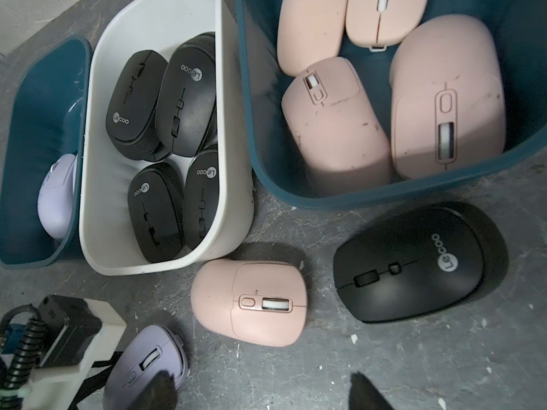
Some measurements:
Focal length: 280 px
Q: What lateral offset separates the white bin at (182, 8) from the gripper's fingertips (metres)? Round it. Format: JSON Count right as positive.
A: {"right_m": -0.08}
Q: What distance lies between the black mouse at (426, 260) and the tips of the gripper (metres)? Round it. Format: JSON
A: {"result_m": 0.12}
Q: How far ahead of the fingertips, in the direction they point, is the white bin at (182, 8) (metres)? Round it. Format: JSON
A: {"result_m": 0.27}
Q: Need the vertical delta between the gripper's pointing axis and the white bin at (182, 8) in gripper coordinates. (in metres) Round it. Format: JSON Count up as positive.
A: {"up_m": 0.14}
